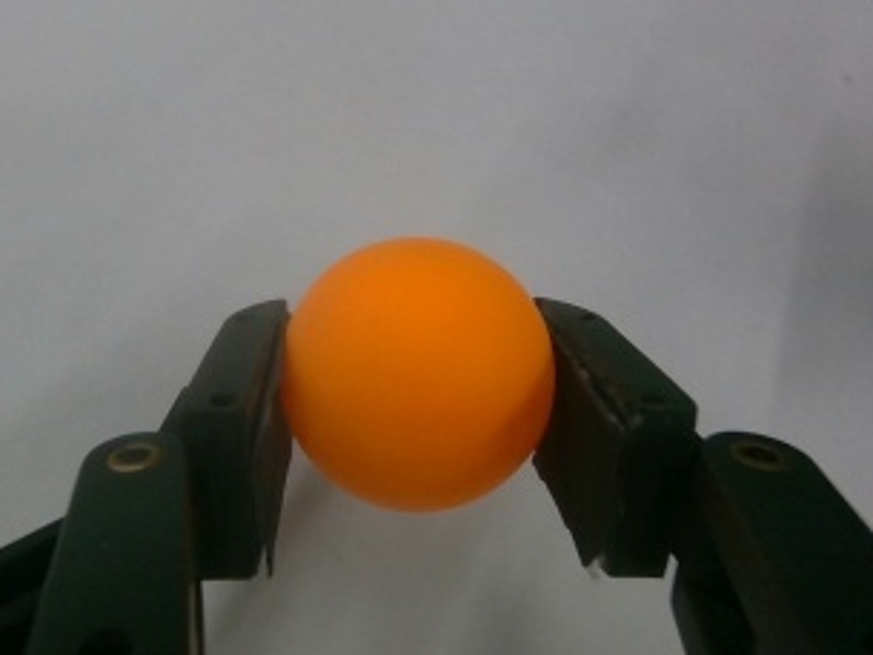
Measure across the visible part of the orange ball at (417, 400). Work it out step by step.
Actual size ≈ 3.3 cm
Edges: (417, 238), (417, 510)
Size in pixels = 510 - 238 = 272 px
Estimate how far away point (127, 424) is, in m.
0.134
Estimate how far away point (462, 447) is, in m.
0.071
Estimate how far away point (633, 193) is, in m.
0.201
